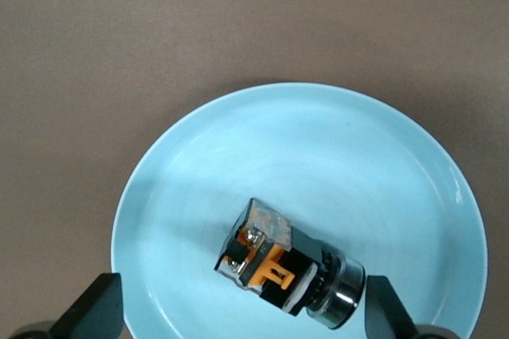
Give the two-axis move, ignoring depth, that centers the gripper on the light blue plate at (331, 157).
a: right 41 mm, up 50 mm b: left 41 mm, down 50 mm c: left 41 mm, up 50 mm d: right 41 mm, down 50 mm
a
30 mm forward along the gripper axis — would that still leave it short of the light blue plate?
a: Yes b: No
a
